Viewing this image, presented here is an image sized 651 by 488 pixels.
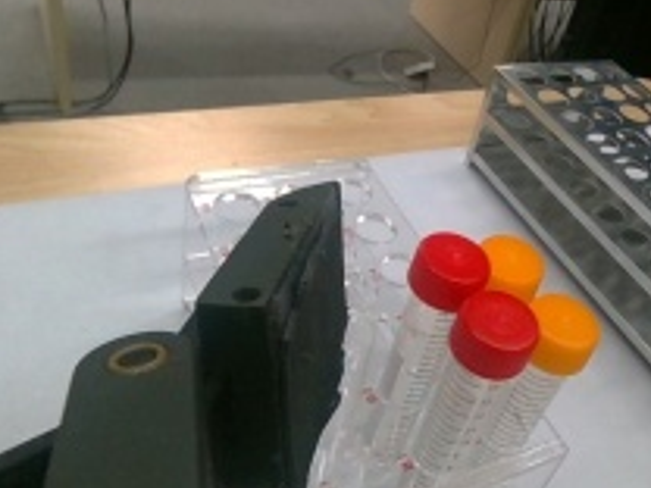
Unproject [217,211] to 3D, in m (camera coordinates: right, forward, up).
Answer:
(-0.039, 0.268, 0.013)

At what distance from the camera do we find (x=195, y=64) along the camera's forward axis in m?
1.903

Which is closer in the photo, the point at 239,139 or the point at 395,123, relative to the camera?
the point at 239,139

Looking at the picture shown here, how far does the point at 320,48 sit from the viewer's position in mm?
2099

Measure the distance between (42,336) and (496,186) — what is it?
26.1 centimetres

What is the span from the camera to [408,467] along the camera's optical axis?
0.640 feet

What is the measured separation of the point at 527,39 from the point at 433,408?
6.070 ft

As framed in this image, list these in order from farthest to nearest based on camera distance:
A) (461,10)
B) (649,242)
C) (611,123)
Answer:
(461,10), (611,123), (649,242)

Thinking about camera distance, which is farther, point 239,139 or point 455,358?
point 239,139

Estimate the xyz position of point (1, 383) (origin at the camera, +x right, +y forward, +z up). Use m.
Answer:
(-0.121, 0.284, -0.053)

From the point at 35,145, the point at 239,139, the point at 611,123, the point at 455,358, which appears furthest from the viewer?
the point at 239,139

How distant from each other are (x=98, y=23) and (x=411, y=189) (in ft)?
5.735

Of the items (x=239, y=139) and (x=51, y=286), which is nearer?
(x=51, y=286)

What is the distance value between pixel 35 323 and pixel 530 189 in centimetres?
26.3

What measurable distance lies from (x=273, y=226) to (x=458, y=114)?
469 mm

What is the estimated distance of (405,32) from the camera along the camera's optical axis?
89.51 inches

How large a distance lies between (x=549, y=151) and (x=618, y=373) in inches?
5.10

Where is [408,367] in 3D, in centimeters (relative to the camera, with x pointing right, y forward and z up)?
(2.5, 19.8, -3.6)

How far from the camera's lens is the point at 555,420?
298mm

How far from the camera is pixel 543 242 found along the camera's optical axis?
393mm

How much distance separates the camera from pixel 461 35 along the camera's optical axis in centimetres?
206.9

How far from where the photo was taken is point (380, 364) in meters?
0.221

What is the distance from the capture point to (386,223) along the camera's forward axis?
275 mm
